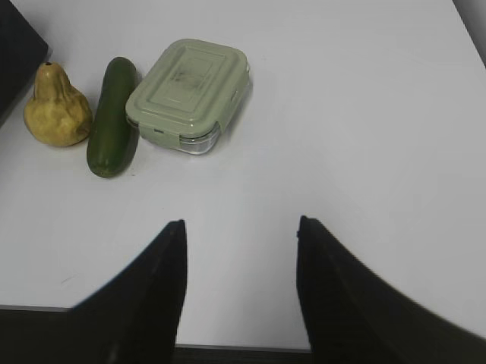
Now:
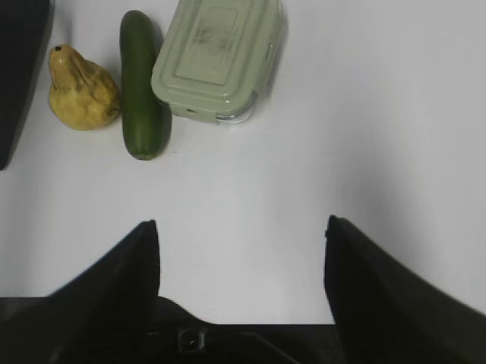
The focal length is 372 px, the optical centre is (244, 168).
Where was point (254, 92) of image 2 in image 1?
[217, 122]
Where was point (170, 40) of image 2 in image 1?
[150, 76]
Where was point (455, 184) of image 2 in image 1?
[386, 223]
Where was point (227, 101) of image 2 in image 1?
[191, 125]
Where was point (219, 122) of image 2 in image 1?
[181, 147]
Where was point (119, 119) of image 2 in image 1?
[86, 142]
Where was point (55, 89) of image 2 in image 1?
[34, 99]
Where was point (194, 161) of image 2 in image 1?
[151, 184]
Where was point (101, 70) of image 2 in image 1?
[81, 95]
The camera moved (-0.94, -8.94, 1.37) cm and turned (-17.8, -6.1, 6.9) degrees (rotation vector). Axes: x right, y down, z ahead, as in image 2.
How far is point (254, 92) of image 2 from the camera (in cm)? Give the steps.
Same point in image 1: (217, 122)
Lens distortion: small
Without the rotation = (217, 122) rotated by (17.8, 6.1, -6.9) degrees = (243, -2)
Parallax in y = -2 - 92 = -94 px
Pixels from centre = -2 - 168 = -170 px
Depth = (focal length * move down - pixels from centre * move ahead) / parallax = (372 * (-8.94) - (-170) * 1.37) / (-94) = (-3325.68 - (-232.9)) / (-94) = -3092.78 / (-94) = 32.9 cm
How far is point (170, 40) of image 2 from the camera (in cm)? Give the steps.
Same point in image 1: (150, 76)
Lens distortion: small
Without the rotation = (150, 76) rotated by (17.8, 6.1, -6.9) degrees = (163, -45)
Parallax in y = -45 - 40 = -85 px
Pixels from centre = -45 - 168 = -213 px
Depth = (focal length * move down - pixels from centre * move ahead) / parallax = (372 * (-8.94) - (-213) * 1.37) / (-85) = (-3325.68 - (-291.81)) / (-85) = -3033.87 / (-85) = 35.7 cm
